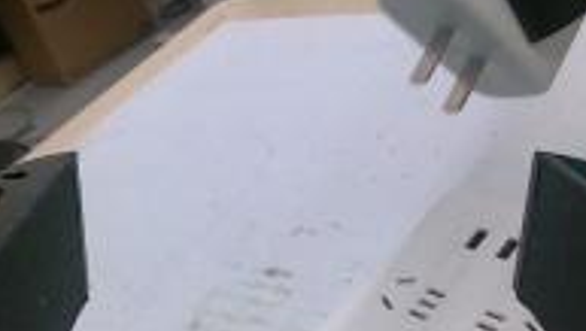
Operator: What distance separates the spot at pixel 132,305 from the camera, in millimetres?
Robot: Depth: 351 mm.
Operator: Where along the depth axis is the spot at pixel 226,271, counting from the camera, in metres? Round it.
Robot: Somewhere near 0.35 m.
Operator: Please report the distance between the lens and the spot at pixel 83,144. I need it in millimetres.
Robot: It's about 535 mm away.
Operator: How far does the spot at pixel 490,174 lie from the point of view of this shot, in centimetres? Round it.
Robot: 36 cm.
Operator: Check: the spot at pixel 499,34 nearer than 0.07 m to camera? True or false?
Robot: False.
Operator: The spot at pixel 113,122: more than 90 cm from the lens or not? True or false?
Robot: False.
